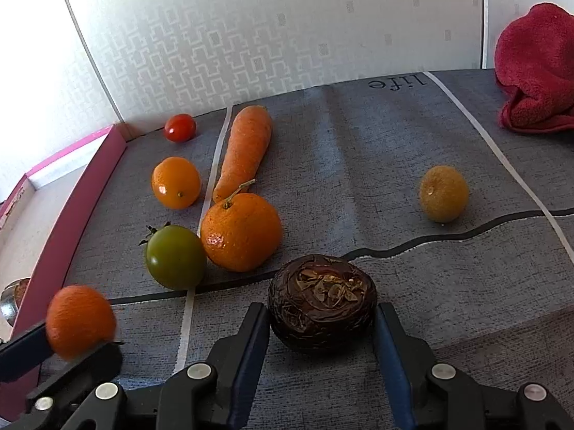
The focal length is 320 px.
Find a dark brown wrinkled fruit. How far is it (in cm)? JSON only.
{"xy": [322, 300], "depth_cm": 11.4}
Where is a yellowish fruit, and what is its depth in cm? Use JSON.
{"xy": [443, 190], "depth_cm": 14.1}
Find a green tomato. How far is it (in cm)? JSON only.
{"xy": [176, 258], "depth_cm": 13.8}
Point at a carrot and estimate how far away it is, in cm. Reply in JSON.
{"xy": [250, 132], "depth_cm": 20.3}
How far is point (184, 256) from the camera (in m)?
0.140
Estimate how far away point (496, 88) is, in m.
0.238
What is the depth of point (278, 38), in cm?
24.8
